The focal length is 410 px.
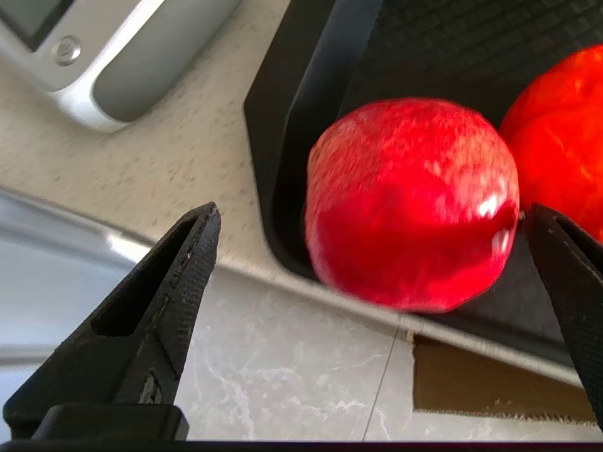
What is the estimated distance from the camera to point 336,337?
102.0 cm

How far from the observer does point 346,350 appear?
3.304 feet

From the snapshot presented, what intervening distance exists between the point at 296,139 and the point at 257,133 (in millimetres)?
23

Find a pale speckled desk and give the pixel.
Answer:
(145,164)

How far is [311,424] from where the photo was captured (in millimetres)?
980

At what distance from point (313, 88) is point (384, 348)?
2.833 ft

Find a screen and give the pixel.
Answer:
[27,12]

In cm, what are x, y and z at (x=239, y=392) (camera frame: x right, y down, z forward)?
(-15.2, 41.3, 103.3)

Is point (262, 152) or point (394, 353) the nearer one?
point (262, 152)

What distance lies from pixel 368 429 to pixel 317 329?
0.262 metres

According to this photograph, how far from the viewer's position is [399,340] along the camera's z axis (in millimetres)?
988

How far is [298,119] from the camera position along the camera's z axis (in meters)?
0.235

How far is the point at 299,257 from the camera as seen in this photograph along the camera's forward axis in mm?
227

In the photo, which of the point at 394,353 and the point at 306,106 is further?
the point at 394,353

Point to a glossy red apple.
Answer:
(412, 204)

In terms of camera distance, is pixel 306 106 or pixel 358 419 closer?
pixel 306 106

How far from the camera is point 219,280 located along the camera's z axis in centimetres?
112.5

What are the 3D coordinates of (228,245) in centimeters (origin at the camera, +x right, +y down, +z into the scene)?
(-4.1, 1.1, 24.0)

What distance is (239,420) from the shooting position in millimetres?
1014

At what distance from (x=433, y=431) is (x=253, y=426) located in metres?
0.430

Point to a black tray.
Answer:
(314, 125)
